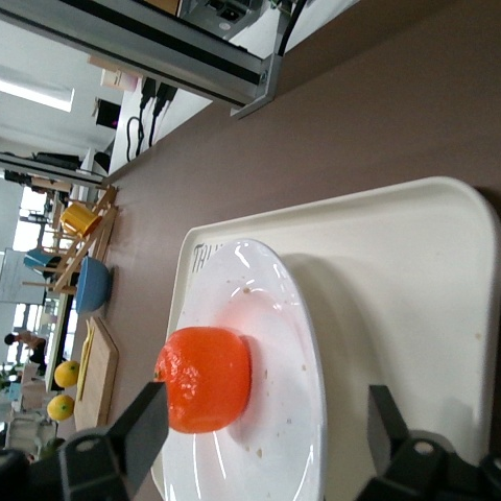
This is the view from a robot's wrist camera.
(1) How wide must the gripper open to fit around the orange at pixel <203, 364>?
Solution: Probably around 64 mm.
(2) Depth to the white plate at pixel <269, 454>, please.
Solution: The white plate at pixel <269, 454> sits about 251 mm away.
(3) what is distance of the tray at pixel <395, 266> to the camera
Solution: About 199 mm from the camera.
